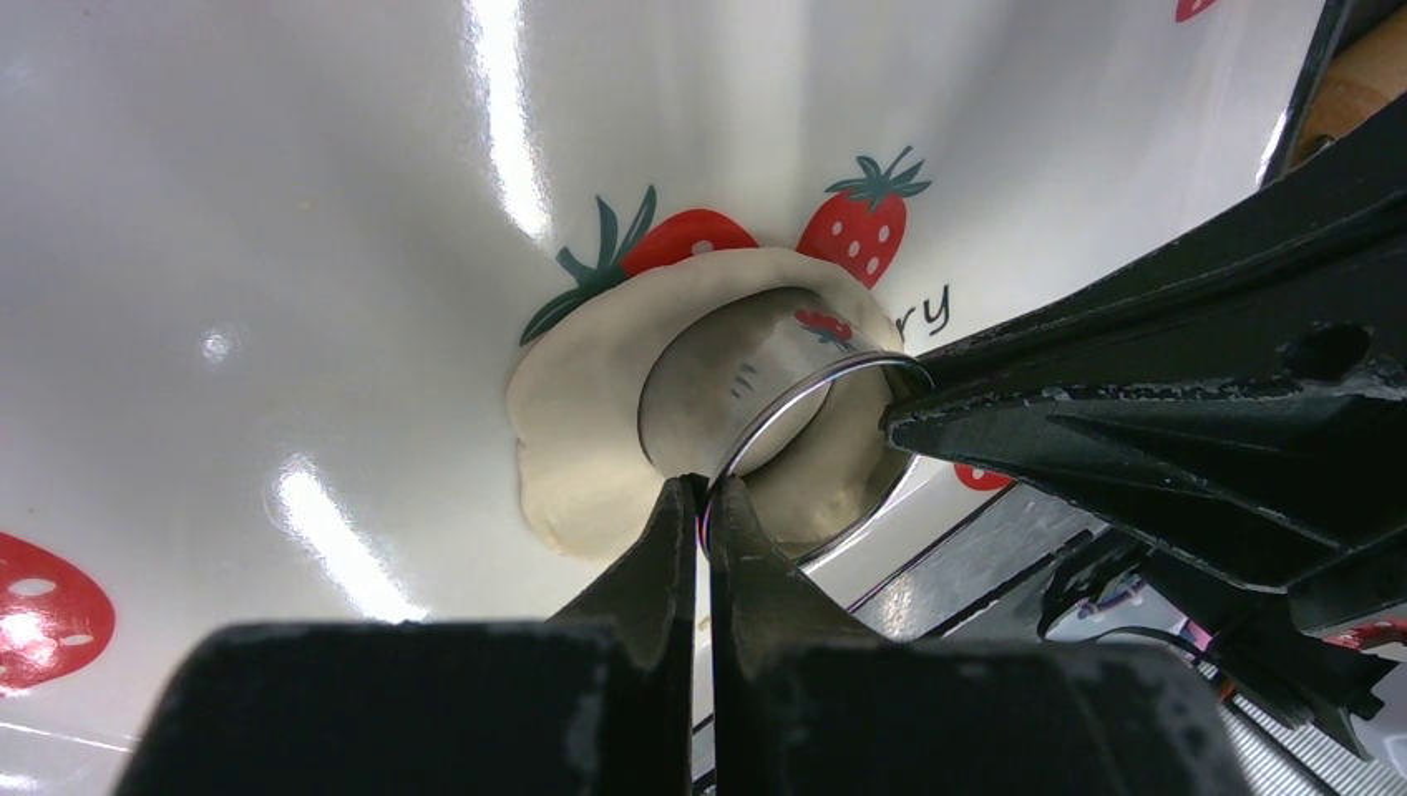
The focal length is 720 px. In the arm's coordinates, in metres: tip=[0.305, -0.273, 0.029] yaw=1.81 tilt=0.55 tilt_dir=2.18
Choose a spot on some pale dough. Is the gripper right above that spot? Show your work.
Pale dough: at (588, 480)
Going straight down, the gripper lands at: (677, 452)
Error right in the picture ≈ -0.017 m
Error up in the picture ≈ -0.008 m
Picture right, in the arm's axes = (cos(yaw), sin(yaw)) = (cos(1.81), sin(1.81)) = (-0.237, 0.972)
Picture up, in the arm's axes = (-sin(yaw), cos(yaw)) = (-0.972, -0.237)
Move = error right * picture right + error up * picture up = -0.017 * (-0.237, 0.972) + (-0.008) * (-0.972, -0.237) = (0.012, -0.015) m
Target = tip + move = (0.305, -0.273) + (0.012, -0.015) = (0.317, -0.288) m
Distance to move = sqrt(0.012^2 + (-0.015)^2) = 0.019 m
Lined up (within 0.02 m)? 0.019 < 0.02, so yes
